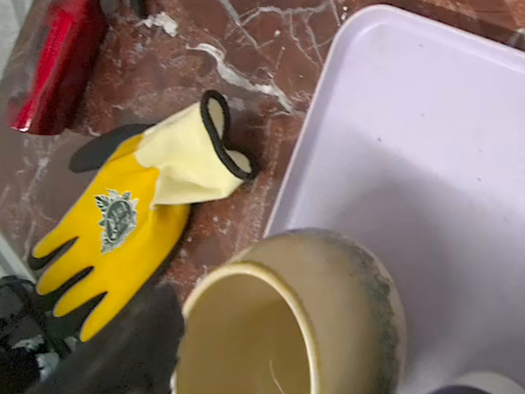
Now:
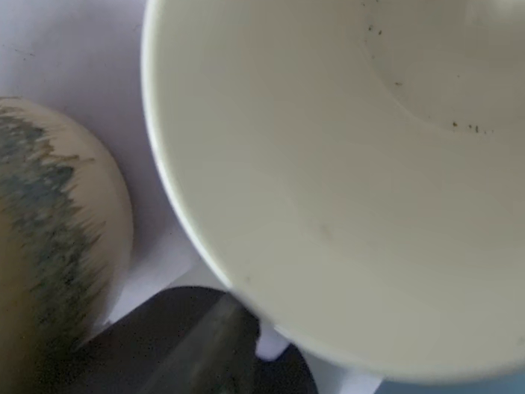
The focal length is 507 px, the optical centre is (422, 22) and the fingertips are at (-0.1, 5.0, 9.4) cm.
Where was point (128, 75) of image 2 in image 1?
[408, 231]
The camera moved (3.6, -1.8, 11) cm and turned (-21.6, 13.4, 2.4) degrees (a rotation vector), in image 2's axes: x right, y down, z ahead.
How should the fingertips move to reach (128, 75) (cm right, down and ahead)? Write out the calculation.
In image 1: (408, 231)
Lens distortion: small
With the camera's turn undone = (408, 231) rotated by (21.6, -13.4, -2.4) degrees = (295, 34)
Parallax in x = 295 - 128 = 167 px
Pixels from centre = 295 - 422 = -127 px
Depth = (focal length * move right - pixels from centre * move ahead) / parallax = (507 * 3.6 - (-127) * 11) / 167 = (1825.2 - (-1397)) / 167 = 3222.2 / 167 = 19.3 cm
Right of the camera = (x - centre x) * depth / focal length = (128 - 422) * 19.3 / 507 = -11.2 cm
Down from the camera = (y - centre y) * depth / focal length = (75 - 22) * 19.3 / 507 = 2.0 cm
From the fingertips = (right, down, depth) - fingertips = (-11.2, 2.0, 19.3) - (-0.1, 5.0, 9.4) = (-11.1, -3.0, 9.9) cm
Between the fingers? no
